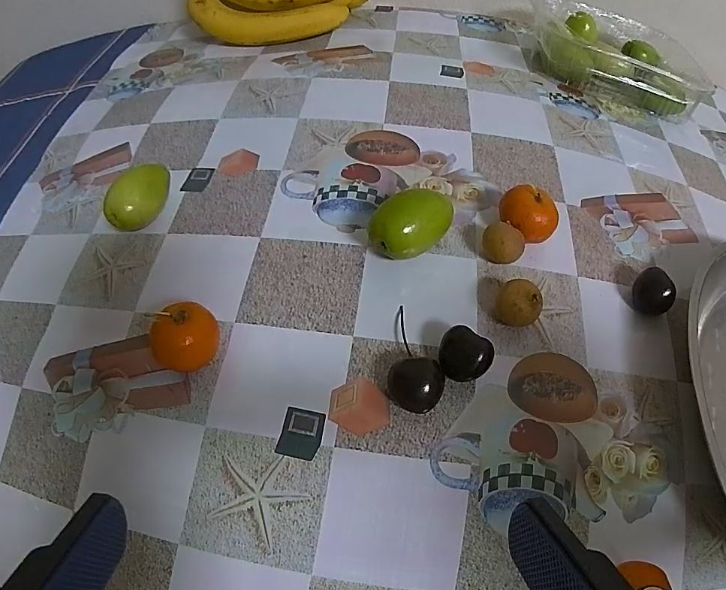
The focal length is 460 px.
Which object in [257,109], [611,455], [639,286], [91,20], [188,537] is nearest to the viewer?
[188,537]

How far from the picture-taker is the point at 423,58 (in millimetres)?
402

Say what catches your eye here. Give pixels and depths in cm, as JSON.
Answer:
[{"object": "single dark cherry", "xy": [653, 291], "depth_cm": 24.1}]

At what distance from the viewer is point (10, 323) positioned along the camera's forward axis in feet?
0.830

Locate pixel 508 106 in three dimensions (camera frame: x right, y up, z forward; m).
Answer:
(0.126, 0.163, 0.359)

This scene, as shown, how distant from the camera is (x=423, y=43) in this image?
1.386ft

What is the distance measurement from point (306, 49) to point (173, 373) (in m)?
0.350

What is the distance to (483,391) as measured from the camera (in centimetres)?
22.8

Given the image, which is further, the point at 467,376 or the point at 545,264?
the point at 545,264

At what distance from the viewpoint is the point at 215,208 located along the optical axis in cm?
29.8

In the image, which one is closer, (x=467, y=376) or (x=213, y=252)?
(x=467, y=376)

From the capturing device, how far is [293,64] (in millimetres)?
397

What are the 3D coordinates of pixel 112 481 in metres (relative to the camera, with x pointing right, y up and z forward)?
(-0.129, -0.094, 0.199)

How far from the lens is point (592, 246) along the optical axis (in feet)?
0.922

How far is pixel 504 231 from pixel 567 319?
62 mm

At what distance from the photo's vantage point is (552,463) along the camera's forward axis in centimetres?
20.5

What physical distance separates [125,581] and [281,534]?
0.085m

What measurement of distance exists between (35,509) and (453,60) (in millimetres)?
487
